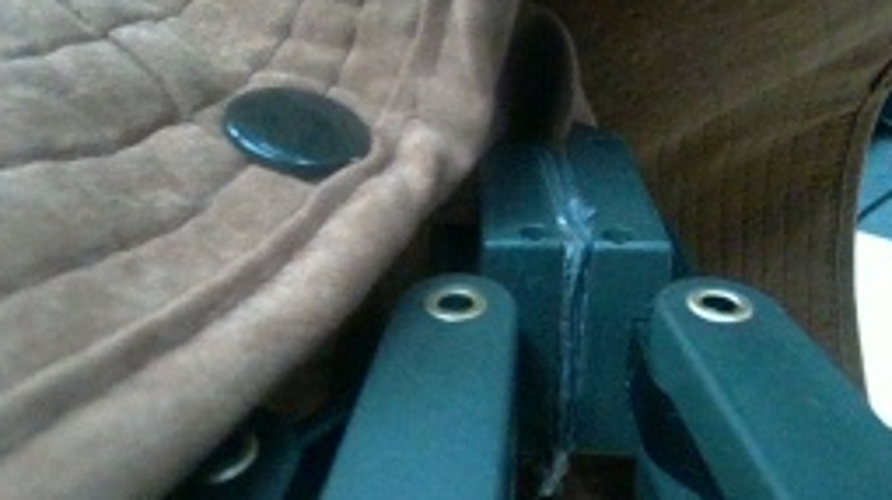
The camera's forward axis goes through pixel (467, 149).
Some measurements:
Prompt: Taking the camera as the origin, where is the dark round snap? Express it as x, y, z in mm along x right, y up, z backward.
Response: (-18, 2, -83)

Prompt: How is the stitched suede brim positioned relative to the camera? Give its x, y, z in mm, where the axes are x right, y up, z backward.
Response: (-36, -2, -70)

